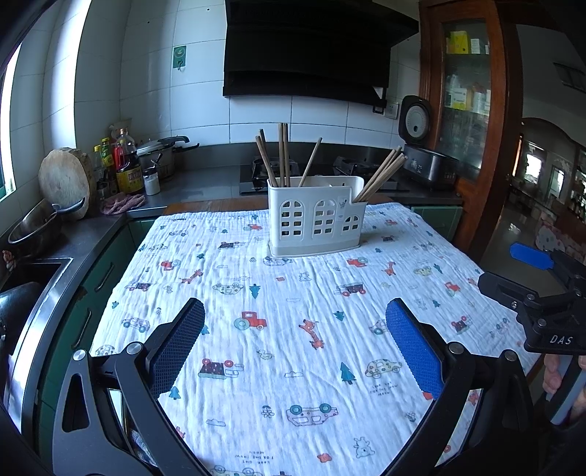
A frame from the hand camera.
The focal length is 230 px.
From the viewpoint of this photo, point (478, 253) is 41.0 inches away.
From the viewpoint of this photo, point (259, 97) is 39.9 inches away.
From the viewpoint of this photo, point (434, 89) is 39.5 inches away.
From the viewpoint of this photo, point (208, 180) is 36.3 inches away.
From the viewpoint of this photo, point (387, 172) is 14.9 inches away.
